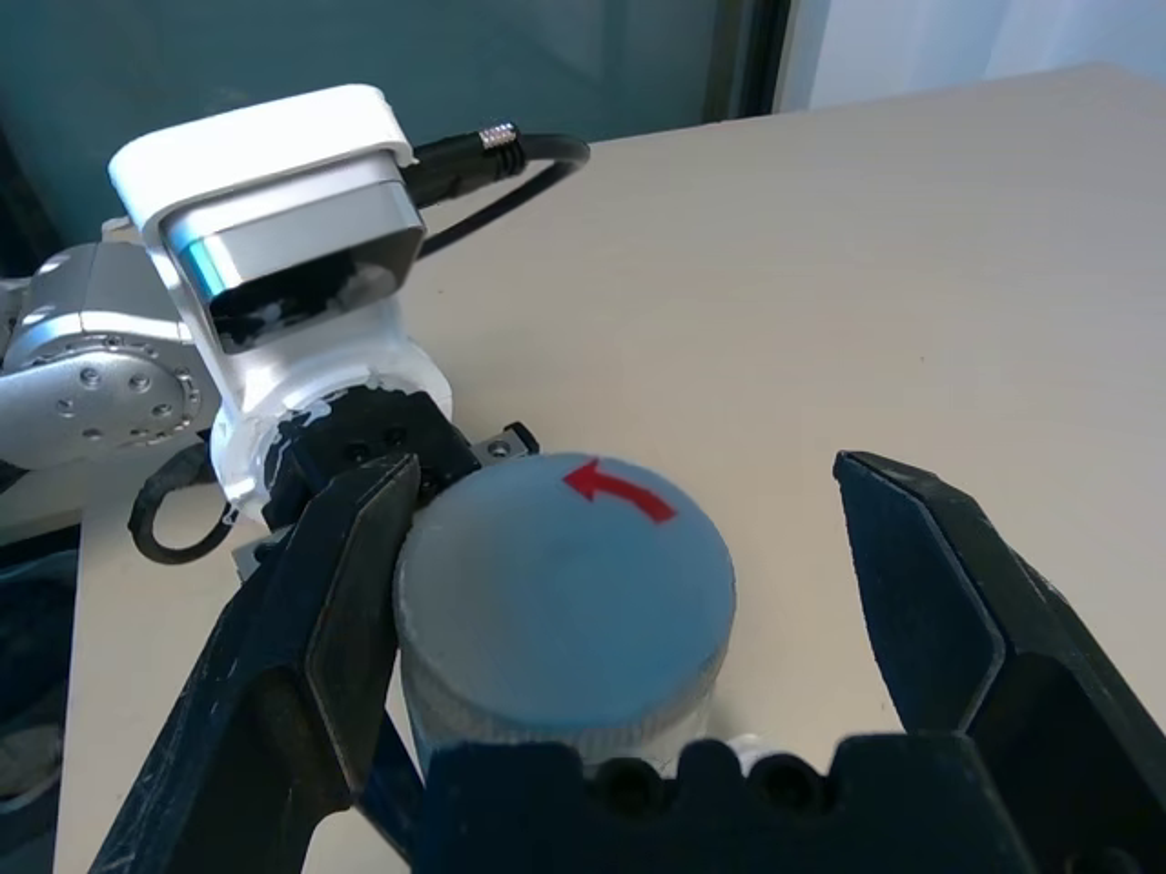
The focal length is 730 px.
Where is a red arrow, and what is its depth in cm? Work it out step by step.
Pixel: (585, 481)
Opposite edges: (577, 469), (664, 522)
Span in the image = √((664 − 577)² + (522 − 469)²) = 102 px
Physical span ≈ 1.8 cm
Distance from the camera = focal length × physical span ÷ span in the image = 730 × 1.8 ÷ 102 = 12.9 cm
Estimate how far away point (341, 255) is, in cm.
13.8
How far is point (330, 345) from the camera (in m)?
0.191
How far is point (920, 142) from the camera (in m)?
0.768
